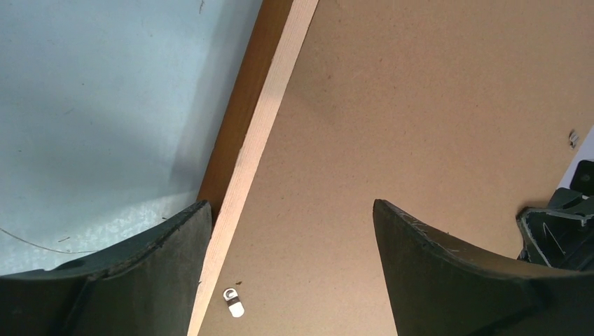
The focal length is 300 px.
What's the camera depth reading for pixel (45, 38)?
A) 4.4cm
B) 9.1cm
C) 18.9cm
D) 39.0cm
B)
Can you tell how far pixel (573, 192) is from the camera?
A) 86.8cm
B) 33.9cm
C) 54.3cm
B)
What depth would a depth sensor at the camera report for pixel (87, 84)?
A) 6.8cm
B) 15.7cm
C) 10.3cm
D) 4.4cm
C)
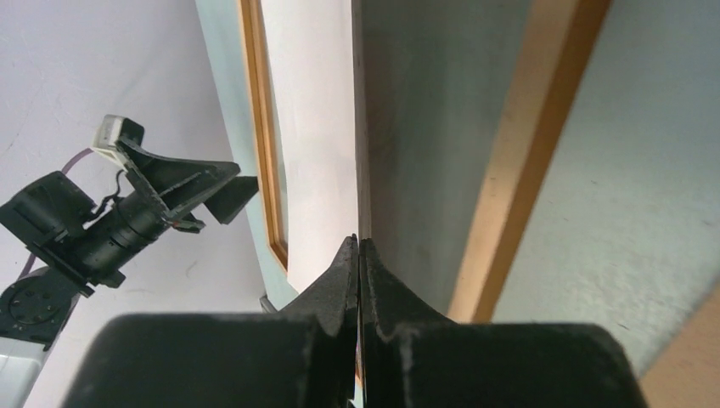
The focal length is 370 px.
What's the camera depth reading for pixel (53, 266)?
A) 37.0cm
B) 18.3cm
A)
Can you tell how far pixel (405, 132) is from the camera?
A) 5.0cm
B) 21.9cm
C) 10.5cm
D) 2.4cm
B)
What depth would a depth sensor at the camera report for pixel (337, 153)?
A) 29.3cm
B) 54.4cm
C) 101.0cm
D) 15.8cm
A)
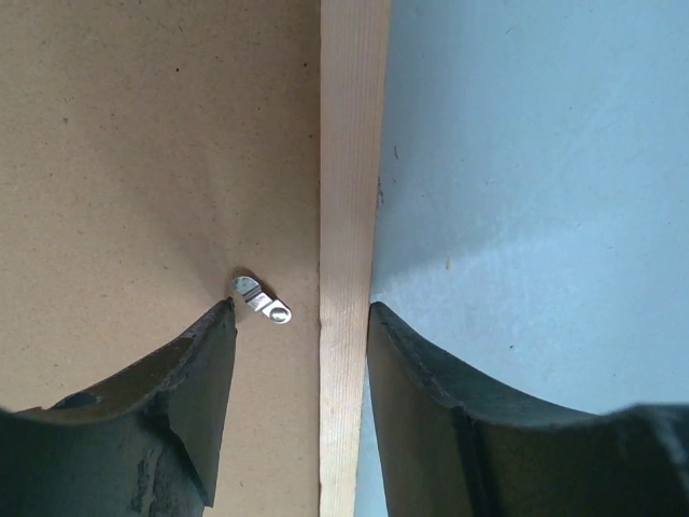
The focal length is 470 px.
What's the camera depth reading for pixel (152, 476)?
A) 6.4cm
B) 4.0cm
A)
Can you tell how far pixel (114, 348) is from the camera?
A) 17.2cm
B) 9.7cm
A)
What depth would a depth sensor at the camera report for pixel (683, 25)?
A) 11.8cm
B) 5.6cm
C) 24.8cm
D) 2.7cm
A)
